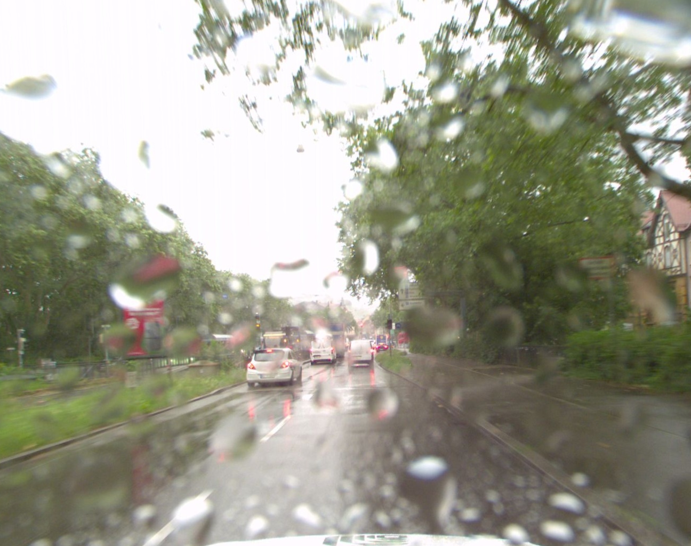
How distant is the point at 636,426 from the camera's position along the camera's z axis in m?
7.63

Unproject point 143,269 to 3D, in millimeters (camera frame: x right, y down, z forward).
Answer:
(-17572, -158, 46146)

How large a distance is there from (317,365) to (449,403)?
29543 mm

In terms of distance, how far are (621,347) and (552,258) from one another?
1153 cm

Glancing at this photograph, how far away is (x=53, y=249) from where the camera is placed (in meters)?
39.5

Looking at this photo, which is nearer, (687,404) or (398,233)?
(687,404)

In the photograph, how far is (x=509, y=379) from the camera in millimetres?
16415

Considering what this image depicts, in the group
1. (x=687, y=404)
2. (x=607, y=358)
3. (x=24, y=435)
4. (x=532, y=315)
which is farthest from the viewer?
(x=532, y=315)

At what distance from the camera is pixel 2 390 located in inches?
812

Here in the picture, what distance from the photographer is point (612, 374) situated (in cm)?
1364

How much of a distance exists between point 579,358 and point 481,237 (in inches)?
307

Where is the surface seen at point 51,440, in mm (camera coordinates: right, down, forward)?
(-4871, 2751, 8446)

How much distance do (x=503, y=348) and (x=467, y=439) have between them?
17.9 meters

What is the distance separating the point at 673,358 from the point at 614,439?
5357 mm

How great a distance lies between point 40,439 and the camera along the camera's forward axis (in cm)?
826

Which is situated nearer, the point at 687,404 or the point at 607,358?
the point at 687,404

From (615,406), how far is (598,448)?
3852 mm

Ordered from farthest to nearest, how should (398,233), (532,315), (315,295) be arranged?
(315,295) → (398,233) → (532,315)

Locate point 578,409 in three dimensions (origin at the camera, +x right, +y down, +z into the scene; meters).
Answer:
(4.48, 2.57, 9.52)

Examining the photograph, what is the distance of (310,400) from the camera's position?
1367cm

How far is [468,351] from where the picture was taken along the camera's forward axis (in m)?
31.1

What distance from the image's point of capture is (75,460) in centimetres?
935

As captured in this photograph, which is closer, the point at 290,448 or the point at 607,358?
the point at 290,448
